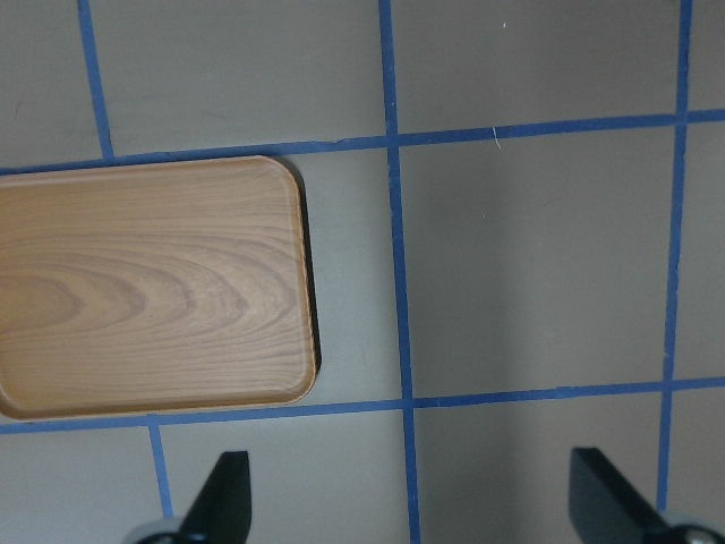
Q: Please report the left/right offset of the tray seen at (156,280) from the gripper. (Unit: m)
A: Left: 0.199 m
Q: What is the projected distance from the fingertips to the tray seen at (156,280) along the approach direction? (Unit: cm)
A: 31.2 cm
